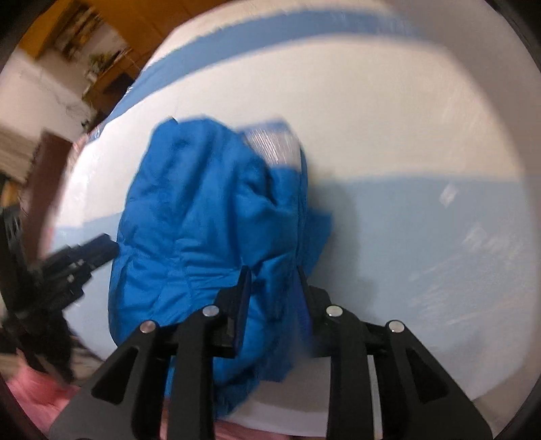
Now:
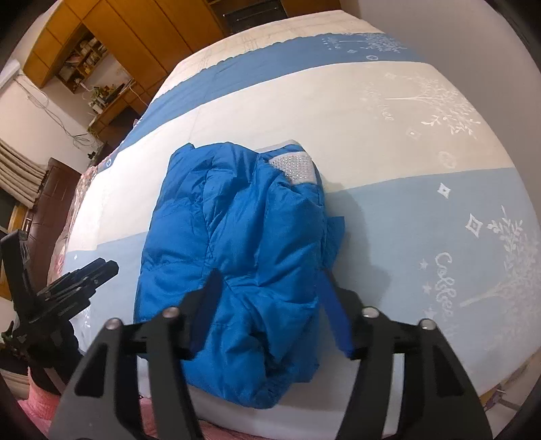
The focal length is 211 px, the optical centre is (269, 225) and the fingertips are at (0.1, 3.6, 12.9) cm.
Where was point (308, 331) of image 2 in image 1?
[282, 332]
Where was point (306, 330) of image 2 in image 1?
[280, 331]
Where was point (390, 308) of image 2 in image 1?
[373, 318]
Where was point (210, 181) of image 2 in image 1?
[182, 168]
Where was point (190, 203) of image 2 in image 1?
[160, 190]
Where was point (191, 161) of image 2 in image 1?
[168, 140]
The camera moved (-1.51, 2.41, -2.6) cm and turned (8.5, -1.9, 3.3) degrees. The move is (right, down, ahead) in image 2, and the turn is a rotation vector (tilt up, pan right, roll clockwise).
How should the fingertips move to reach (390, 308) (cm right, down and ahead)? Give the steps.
Same point in image 1: (373, 318)
Lens distortion: large, but it has little effect on this depth
With the camera's turn undone = (373, 318) rotated by (-8.5, 1.9, -3.3) degrees = (397, 353)
Parallax in y = 353 - 308 = 45 px
Pixels from centre = 353 - 225 = 128 px
Depth = (focal length * move down - pixels from centre * move ahead) / parallax = (211 * 2.41 - 128 * (-2.6)) / 45 = (508.51 - (-332.8)) / 45 = 841.31 / 45 = 18.7 cm
Right of the camera: about 13.0 cm
Down from the camera: about 8.9 cm
From the fingertips = (right, down, depth) - fingertips = (13.0, 8.9, 18.7) - (0.1, 3.6, 12.9) = (12.9, 5.3, 5.8) cm
Would closing now pinch that exact spot? no
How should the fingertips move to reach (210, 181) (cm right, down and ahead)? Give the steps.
Same point in image 1: (182, 168)
Lens distortion: too large to triangulate
Estimated depth: about 20.8 cm
Right of the camera: about -6.1 cm
Down from the camera: about -4.5 cm
From the fingertips = (right, down, depth) - fingertips = (-6.1, -4.5, 20.8) - (0.1, 3.6, 12.9) = (-6.2, -8.1, 7.9) cm
Would closing now pinch that exact spot? no
